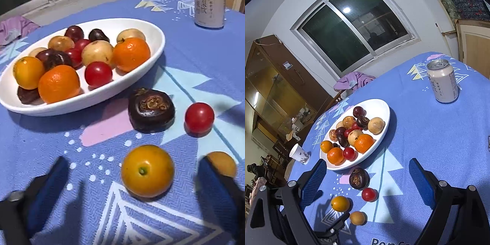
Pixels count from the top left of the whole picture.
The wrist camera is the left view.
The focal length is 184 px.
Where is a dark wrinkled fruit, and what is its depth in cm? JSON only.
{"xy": [151, 110], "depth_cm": 16.2}
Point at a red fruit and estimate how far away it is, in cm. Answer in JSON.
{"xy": [199, 117], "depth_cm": 14.8}
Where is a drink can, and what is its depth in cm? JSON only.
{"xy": [210, 6], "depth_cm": 28.8}
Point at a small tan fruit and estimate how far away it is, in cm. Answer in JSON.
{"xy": [222, 163], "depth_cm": 11.2}
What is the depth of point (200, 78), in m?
0.216
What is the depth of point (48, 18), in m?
1.130
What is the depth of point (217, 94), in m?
0.191
